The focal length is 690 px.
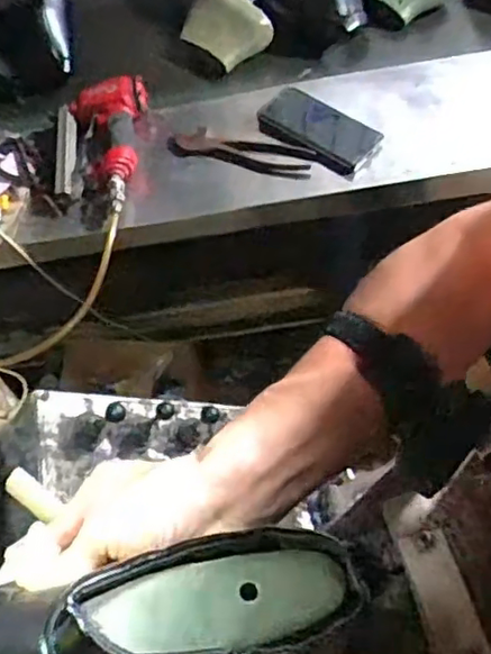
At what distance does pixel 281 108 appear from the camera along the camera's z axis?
0.99 m

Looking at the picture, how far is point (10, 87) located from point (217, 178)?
42.3cm

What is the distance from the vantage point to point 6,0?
1204 millimetres

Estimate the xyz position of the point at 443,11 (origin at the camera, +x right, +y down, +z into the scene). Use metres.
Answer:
(0.318, -0.507, 1.079)

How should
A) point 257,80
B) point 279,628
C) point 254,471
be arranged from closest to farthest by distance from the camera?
point 279,628 → point 254,471 → point 257,80

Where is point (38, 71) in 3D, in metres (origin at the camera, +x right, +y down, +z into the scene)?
(-0.344, -0.426, 1.128)

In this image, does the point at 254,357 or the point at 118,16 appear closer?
the point at 118,16

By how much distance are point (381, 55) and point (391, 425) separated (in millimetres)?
841

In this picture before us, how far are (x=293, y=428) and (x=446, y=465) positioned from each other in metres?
0.12

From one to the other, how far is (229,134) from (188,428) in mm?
448

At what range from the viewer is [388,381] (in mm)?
448

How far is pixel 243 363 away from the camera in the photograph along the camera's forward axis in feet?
5.38

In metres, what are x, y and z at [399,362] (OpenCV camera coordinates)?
(0.099, 0.023, 0.444)

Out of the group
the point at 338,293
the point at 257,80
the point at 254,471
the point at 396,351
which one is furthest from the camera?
the point at 338,293

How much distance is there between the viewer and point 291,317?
161.9 cm

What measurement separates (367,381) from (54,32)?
37.47 inches

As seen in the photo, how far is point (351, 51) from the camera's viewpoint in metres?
1.11

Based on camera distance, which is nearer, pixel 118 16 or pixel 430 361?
pixel 430 361

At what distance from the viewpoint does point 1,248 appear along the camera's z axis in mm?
949

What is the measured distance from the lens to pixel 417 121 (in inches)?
37.99

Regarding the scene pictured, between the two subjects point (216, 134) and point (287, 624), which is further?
point (216, 134)

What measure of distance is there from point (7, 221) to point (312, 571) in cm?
79.0

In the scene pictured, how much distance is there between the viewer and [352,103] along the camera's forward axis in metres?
0.99
